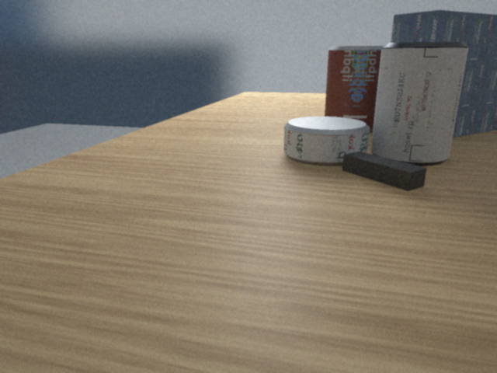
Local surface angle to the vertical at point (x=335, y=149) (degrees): 0°
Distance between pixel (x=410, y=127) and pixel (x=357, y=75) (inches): 6.1 inches
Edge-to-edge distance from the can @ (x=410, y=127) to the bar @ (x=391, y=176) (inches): 1.3 inches
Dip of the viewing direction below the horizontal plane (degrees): 19°
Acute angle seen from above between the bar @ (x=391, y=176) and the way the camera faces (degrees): 34°
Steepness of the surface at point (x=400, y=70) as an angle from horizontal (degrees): 90°
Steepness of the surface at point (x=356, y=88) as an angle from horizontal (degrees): 90°
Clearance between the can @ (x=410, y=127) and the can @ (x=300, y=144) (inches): 0.2 inches
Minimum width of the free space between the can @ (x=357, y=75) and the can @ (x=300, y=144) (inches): 3.2 inches
